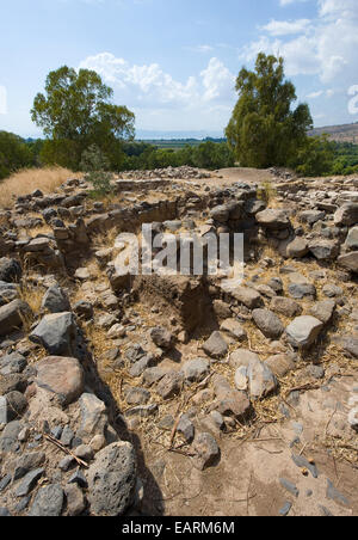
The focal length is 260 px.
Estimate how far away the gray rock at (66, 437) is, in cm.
160.4
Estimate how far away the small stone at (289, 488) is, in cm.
200.5
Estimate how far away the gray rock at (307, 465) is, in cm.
216.0
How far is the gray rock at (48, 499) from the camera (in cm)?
129.3
